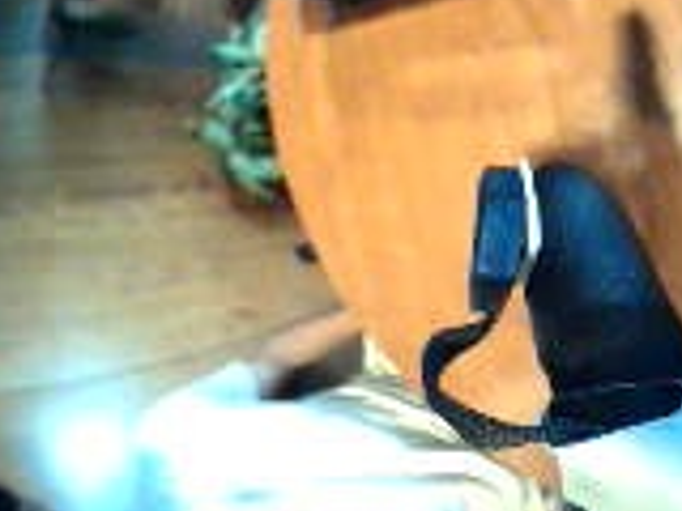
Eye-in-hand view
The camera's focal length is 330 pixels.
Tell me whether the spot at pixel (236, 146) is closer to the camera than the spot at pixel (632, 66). no
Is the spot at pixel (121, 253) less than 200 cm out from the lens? yes
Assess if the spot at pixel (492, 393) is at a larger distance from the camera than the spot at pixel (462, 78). yes
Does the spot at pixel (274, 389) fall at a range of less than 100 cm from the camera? yes
